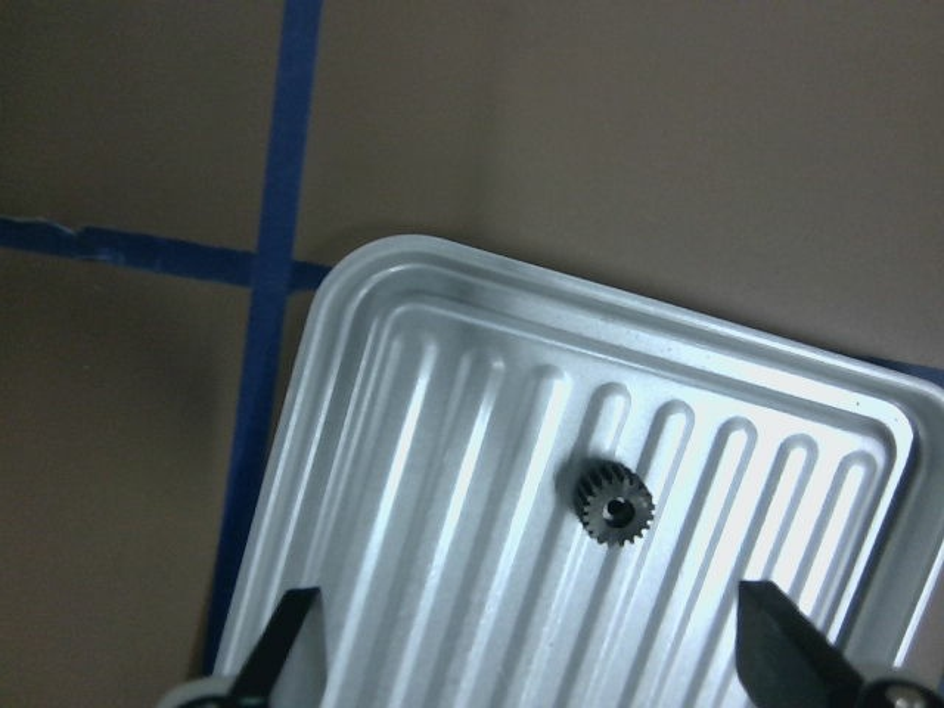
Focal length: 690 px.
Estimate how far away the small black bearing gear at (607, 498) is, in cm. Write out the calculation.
Actual size ~ 2.2 cm
Endpoints: (584, 475), (641, 532)
Size in pixels = sqrt((641 - 584)**2 + (532 - 475)**2) = 81 px
Depth = focal length * actual size / size in pixels = 690 * 2.2 / 81 = 18.7 cm
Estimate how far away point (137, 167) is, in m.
0.185
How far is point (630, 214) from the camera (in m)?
0.195
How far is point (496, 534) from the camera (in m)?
0.206
